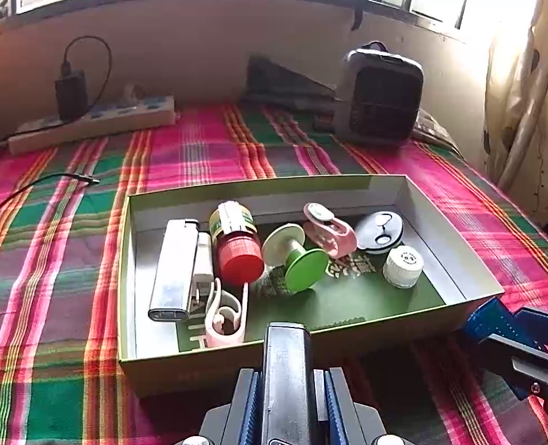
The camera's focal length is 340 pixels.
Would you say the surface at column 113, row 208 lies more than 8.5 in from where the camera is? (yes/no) Yes.
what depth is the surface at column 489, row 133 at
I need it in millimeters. 543 mm.
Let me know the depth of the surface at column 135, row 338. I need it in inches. 7.1 in.
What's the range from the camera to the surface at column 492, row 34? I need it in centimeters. 49.4 cm.
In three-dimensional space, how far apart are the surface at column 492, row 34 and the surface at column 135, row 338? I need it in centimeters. 73.5 cm.
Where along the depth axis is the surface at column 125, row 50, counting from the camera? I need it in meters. 0.476 m.
